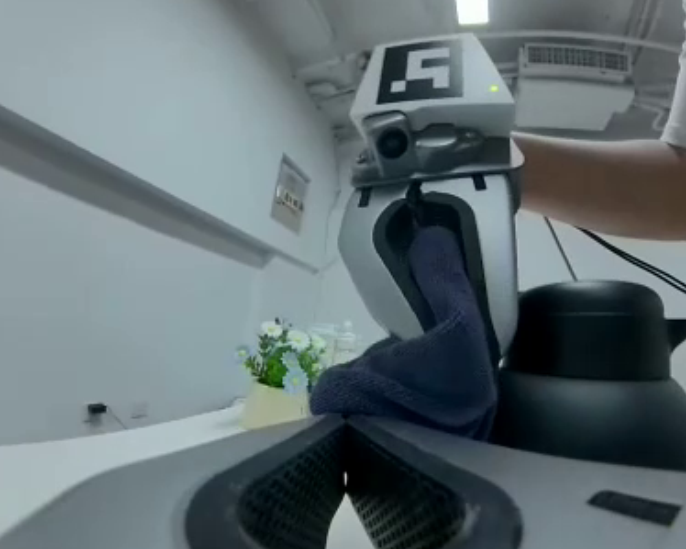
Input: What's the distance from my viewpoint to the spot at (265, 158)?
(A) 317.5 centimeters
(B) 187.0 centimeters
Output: B
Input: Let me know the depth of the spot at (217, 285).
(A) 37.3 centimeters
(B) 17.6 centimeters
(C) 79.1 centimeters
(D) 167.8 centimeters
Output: D
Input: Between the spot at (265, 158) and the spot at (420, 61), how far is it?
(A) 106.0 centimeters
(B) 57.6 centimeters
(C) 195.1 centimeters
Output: C
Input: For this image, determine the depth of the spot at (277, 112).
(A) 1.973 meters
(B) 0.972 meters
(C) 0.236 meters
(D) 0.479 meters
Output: A
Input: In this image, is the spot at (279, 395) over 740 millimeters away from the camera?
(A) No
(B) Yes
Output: A
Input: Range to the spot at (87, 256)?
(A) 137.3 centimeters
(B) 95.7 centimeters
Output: B
